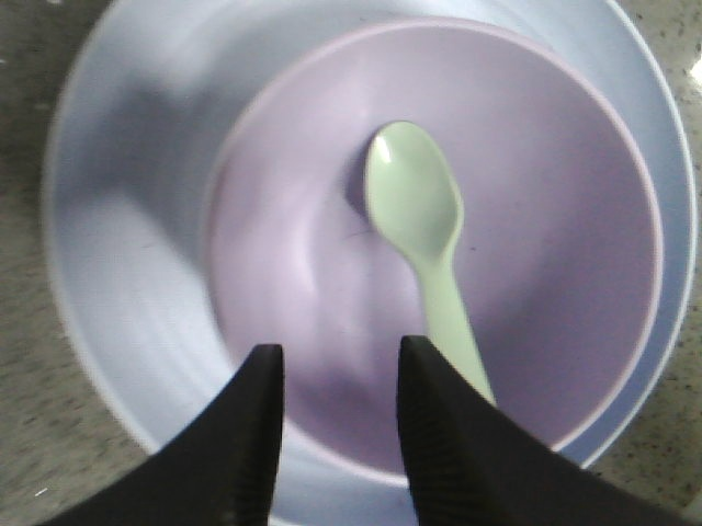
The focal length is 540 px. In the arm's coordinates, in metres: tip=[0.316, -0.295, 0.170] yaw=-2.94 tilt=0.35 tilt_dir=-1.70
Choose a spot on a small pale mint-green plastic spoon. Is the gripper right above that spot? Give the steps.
Small pale mint-green plastic spoon: pixel (412, 194)
Spot straight below the gripper: (310, 311)
Offset right in the picture: about 0.036 m
Offset up in the picture: about 0.043 m
Picture right, in the arm's axes = (cos(yaw), sin(yaw)) = (cos(-2.94), sin(-2.94)) = (-0.980, -0.200)
Picture up, in the arm's axes = (-sin(yaw), cos(yaw)) = (0.200, -0.980)
Move = offset right * picture right + offset up * picture up = 0.036 * (-0.980, -0.200) + 0.043 * (0.200, -0.980) = (-0.027, -0.049) m
Goal = tip + move = (0.316, -0.295) + (-0.027, -0.049) = (0.289, -0.344) m
Distance to move = sqrt((-0.027)^2 + (-0.049)^2) = 0.056 m
Lined up (within 0.02 m)? 0.056 >= 0.02, so no
